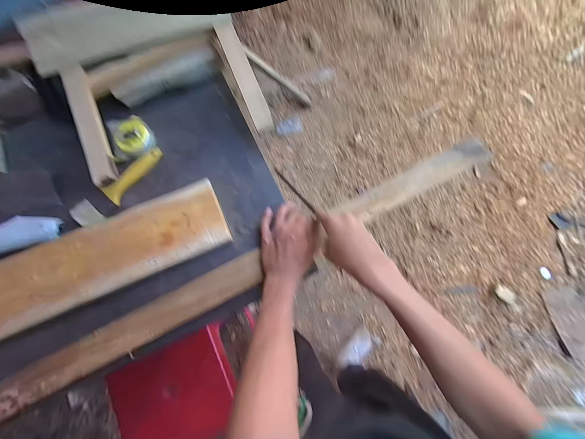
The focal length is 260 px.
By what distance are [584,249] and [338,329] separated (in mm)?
1073

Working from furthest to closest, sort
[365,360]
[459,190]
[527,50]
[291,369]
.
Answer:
[527,50] > [459,190] > [365,360] > [291,369]

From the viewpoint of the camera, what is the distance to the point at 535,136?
116.0 cm

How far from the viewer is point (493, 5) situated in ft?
4.211

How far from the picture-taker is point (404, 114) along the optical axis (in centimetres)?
120.3

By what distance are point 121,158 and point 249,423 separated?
463mm

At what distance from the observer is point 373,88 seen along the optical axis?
1.230 metres

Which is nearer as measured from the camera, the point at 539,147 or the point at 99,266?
the point at 99,266

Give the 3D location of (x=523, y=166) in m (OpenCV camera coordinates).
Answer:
(1.011, -0.231, 1.122)

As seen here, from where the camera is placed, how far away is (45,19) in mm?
423

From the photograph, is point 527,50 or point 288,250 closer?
point 288,250

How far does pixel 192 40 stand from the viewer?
443mm

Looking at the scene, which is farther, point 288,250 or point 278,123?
point 278,123

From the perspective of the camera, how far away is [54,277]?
1.308 feet

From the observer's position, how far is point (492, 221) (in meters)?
1.085

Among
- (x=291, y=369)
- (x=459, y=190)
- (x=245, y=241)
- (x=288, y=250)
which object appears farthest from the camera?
(x=459, y=190)

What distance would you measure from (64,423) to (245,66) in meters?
1.431

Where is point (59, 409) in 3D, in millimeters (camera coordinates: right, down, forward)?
(-894, 730, 986)

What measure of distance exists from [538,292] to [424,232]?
1.662 feet

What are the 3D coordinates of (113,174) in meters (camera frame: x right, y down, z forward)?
(-0.282, -0.070, 0.406)

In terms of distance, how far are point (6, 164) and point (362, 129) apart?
46.25 inches

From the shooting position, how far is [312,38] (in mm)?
1230

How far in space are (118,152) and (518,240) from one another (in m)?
1.413
